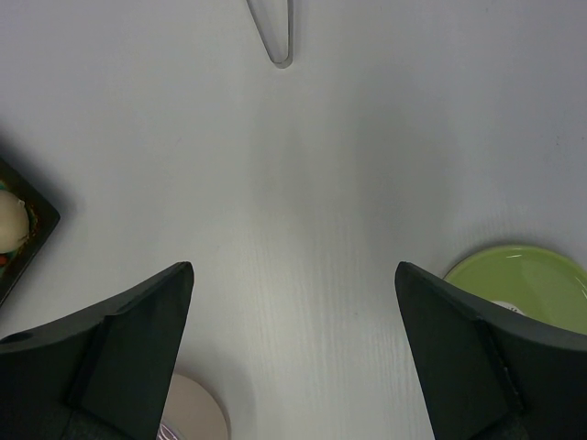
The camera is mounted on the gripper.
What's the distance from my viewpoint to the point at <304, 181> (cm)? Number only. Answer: 28.9
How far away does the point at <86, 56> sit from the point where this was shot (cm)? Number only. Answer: 32.4
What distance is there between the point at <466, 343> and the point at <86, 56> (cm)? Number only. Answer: 37.9
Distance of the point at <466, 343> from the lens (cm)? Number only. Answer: 8.8
